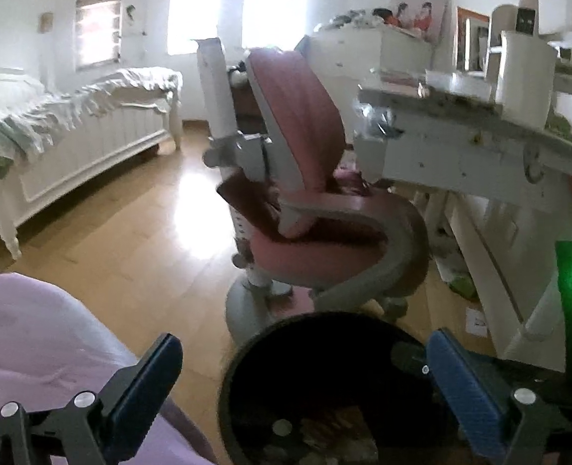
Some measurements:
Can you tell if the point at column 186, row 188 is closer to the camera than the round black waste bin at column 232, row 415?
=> no
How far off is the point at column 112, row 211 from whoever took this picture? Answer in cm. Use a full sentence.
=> The point at column 112, row 211 sits 161.5 cm from the camera.
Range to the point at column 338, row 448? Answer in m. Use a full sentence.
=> The z-distance from the camera to the point at column 338, row 448 is 0.426 m.
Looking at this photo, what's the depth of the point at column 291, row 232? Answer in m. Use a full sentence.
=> Measured from the camera, the point at column 291, row 232 is 0.633 m away.
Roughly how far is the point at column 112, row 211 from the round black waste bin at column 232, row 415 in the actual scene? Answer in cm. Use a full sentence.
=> The point at column 112, row 211 and the round black waste bin at column 232, row 415 are 166.6 cm apart.
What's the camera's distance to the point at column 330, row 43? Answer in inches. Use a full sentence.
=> From where the picture was taken, the point at column 330, row 43 is about 82.7 in away.
